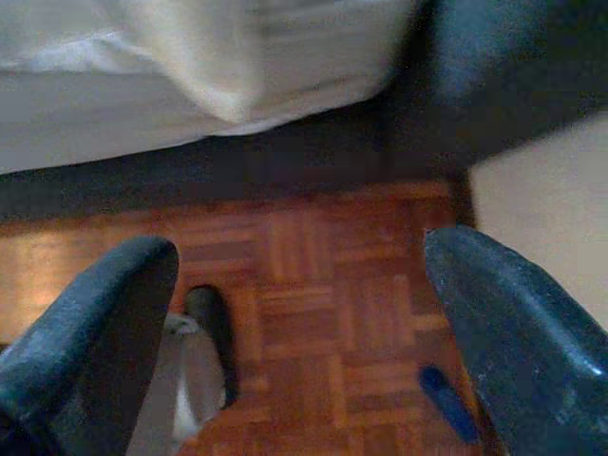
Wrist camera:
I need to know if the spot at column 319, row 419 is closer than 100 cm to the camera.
Yes
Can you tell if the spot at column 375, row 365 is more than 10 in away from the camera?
Yes
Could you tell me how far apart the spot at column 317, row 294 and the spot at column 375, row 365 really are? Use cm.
16.6 cm
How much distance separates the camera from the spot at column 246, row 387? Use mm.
677 mm
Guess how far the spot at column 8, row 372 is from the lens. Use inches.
2.1 in
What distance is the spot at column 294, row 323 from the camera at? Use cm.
68.1 cm
